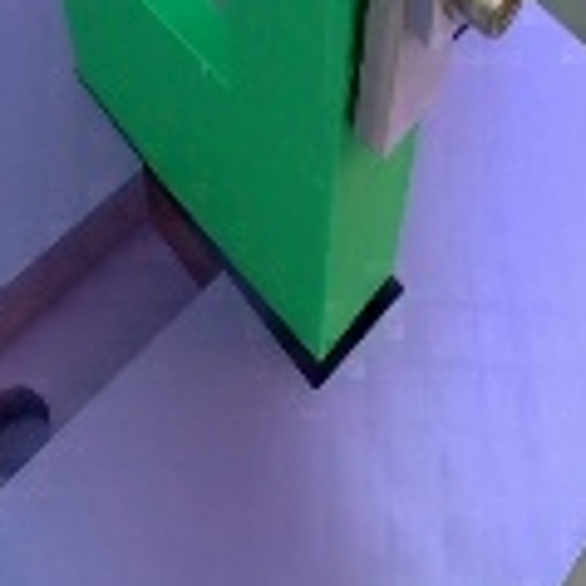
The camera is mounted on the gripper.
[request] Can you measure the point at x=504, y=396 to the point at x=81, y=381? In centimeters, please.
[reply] Around 11.2 centimeters
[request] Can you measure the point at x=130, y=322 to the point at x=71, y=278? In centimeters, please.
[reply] Around 1.9 centimeters
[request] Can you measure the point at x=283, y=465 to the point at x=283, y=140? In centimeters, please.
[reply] Around 6.3 centimeters
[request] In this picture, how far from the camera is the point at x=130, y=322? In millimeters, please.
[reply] Around 221 millimeters
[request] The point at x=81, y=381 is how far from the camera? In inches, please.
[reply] Around 8.4 inches
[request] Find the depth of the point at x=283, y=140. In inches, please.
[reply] Around 6.1 inches
